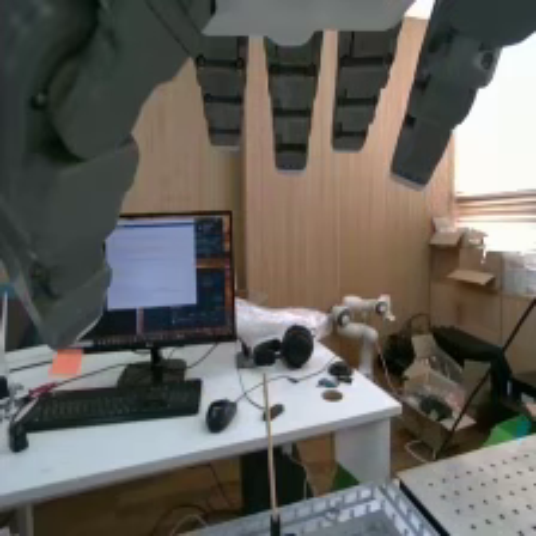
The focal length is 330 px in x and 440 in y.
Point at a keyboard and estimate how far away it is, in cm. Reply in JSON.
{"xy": [56, 410], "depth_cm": 83.3}
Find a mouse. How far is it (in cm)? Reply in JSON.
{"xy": [221, 415], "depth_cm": 76.8}
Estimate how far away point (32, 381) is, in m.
1.025
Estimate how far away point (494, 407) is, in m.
2.090
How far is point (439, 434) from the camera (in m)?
1.917
